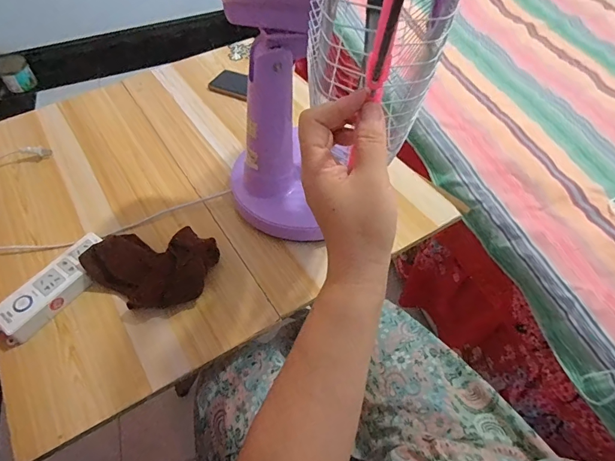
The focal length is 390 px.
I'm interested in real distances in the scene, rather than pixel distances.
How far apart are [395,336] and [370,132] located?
15.13 inches

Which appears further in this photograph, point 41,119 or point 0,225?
point 41,119

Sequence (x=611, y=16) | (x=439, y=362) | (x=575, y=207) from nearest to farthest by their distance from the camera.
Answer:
(x=439, y=362) → (x=575, y=207) → (x=611, y=16)

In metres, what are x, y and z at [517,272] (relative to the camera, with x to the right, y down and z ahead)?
(0.357, 0.075, 0.706)

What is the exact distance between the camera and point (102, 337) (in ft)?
1.627

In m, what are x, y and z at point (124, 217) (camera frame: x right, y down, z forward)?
(-0.305, -0.021, 0.623)

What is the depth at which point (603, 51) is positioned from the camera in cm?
101.5

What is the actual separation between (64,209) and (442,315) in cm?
82.8

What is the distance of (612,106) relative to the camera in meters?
0.877

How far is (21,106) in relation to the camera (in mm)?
1739

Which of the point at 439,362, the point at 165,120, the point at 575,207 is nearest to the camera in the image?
the point at 439,362

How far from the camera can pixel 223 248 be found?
0.597 metres

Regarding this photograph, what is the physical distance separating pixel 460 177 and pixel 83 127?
76.2cm

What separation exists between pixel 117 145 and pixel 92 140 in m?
0.058

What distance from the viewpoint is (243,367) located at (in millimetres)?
524

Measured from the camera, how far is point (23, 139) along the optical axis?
28.87 inches

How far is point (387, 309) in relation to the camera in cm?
60.9

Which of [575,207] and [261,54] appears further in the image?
[575,207]

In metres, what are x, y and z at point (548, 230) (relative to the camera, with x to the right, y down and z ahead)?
(0.398, 0.002, 0.694)

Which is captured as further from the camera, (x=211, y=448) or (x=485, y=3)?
(x=485, y=3)

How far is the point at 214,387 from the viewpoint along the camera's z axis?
517 millimetres

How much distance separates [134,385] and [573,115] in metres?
0.952

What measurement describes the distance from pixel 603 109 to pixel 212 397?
0.942 meters
